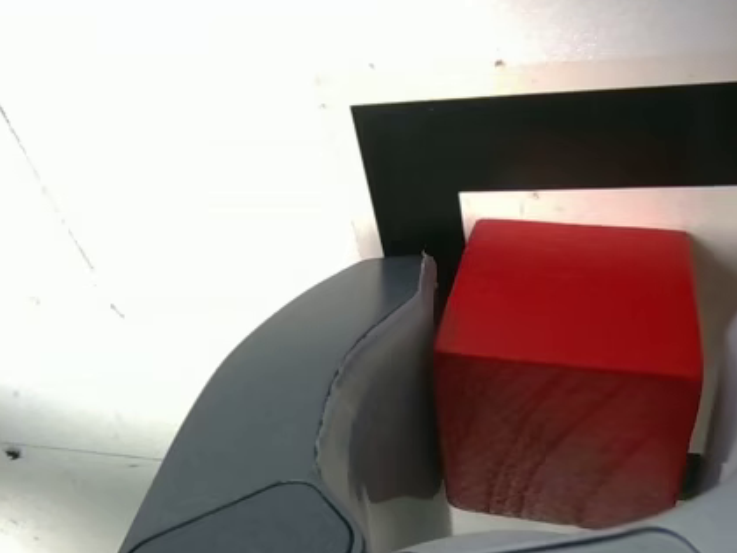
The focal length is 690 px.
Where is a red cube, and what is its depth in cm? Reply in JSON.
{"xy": [567, 351], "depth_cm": 10.3}
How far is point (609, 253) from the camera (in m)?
0.122
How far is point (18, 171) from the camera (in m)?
0.155
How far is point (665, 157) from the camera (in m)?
0.118
